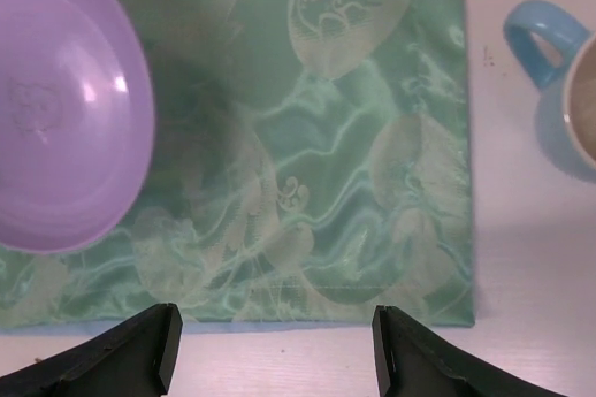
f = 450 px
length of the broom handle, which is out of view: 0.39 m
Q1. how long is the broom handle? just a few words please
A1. 0.39 m long

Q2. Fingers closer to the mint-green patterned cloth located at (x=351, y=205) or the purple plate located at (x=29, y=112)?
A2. The mint-green patterned cloth.

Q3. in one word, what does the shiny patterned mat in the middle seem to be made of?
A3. fabric

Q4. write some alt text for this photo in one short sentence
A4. a gripper hovers over a white table with a purple dish, a shiny green cloth and a light blue mug.

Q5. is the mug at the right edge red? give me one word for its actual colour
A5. blue

